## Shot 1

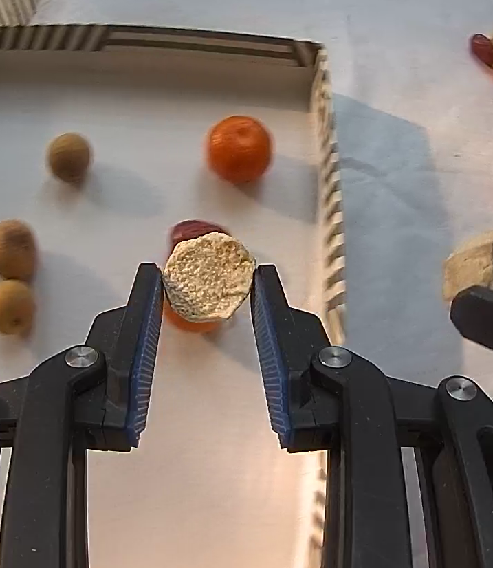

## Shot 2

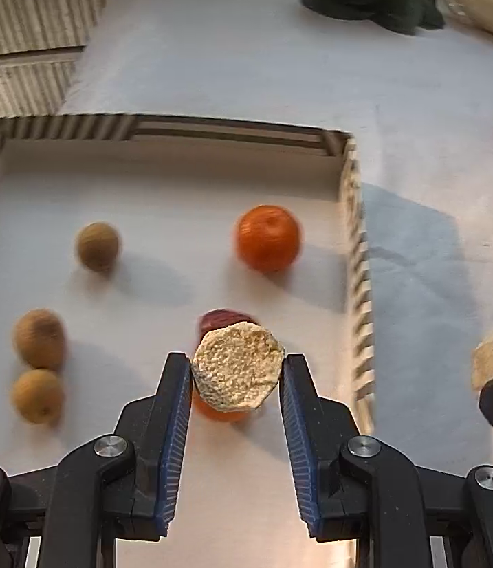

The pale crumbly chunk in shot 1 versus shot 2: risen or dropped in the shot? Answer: risen
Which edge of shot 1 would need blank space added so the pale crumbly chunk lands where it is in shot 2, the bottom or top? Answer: top
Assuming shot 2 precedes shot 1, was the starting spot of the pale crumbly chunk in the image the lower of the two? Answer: yes
